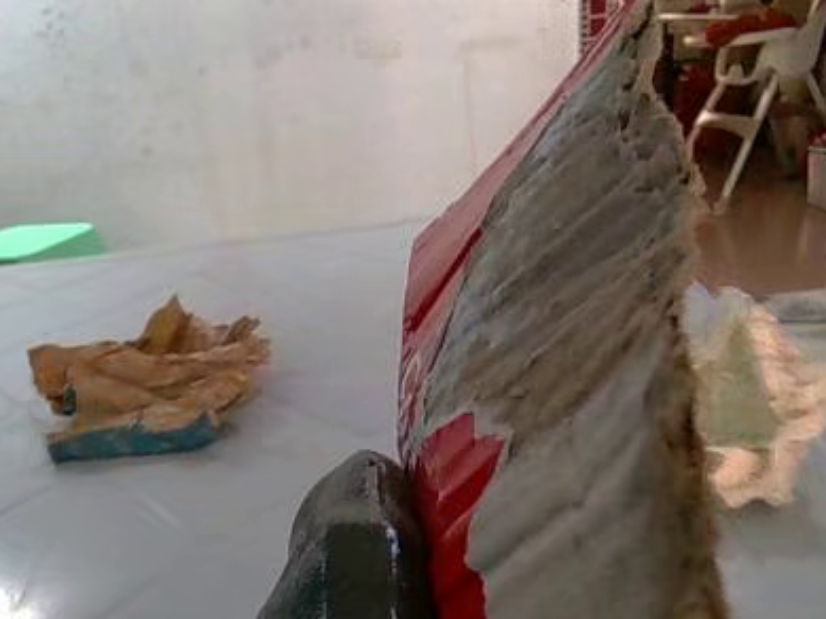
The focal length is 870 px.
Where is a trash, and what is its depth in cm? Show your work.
Position in the image: (157, 391)
Edges: (47, 402), (268, 355)
Apparent span = sqrt((268 - 47)^2 + (402 - 355)^2) = 226 px
True span ≈ 13.1 cm
Distance from the camera = focal length * true span / apparent span = 870 * 13.1 / 226 = 50.4 cm
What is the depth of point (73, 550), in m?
0.387
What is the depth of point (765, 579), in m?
0.314
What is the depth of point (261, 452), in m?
0.451
